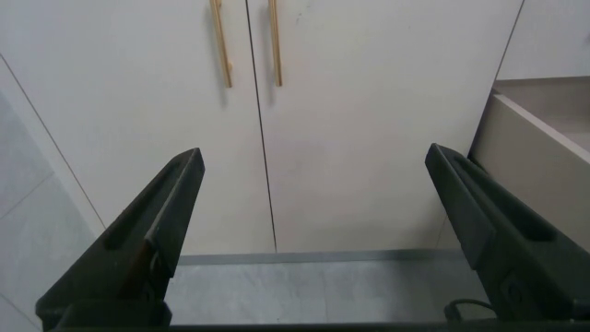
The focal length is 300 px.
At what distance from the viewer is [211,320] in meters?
0.759

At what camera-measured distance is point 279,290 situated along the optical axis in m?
0.819

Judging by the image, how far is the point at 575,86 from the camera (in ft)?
1.905

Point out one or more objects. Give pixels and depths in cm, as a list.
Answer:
- cabinet doors [369,120]: 54.2 cm

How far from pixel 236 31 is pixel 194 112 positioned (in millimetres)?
159

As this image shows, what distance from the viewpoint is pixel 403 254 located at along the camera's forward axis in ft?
2.863

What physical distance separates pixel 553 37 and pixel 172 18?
22.97 inches

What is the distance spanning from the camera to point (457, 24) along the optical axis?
44.6 centimetres

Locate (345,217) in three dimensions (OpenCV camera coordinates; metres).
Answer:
(0.123, 0.110, 0.698)

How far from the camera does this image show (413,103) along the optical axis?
1.720ft

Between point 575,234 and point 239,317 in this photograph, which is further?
point 239,317

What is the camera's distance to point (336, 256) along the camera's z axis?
2.871 ft

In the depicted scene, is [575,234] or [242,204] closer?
[575,234]

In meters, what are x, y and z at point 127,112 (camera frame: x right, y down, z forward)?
(-0.285, -0.100, 0.518)

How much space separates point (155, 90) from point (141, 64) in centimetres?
4.6

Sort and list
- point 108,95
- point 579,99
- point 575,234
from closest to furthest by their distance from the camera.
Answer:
point 575,234, point 108,95, point 579,99

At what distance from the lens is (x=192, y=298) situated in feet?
2.645

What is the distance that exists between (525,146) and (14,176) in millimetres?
857
